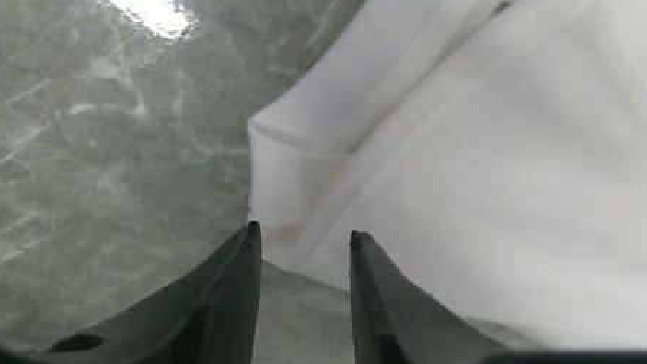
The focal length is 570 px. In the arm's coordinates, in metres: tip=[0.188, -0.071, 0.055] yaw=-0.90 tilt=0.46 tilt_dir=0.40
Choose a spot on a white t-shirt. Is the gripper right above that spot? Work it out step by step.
White t-shirt: at (549, 113)
Where the gripper would land: (292, 165)
Error right in the picture: about 0.090 m
Error up in the picture: about 0.017 m
Picture right, in the arm's axes = (cos(yaw), sin(yaw)) = (cos(-0.90), sin(-0.90)) = (0.622, -0.783)
Picture up, in the arm's axes = (-sin(yaw), cos(yaw)) = (0.783, 0.622)
Move = error right * picture right + error up * picture up = 0.090 * (0.622, -0.783) + 0.017 * (0.783, 0.622) = (0.069, -0.060) m
Goal = tip + move = (0.188, -0.071) + (0.069, -0.060) = (0.257, -0.131) m
Distance to move = sqrt(0.069^2 + (-0.060)^2) = 0.091 m
Lined up (within 0.02 m)? 0.091 >= 0.02, so no
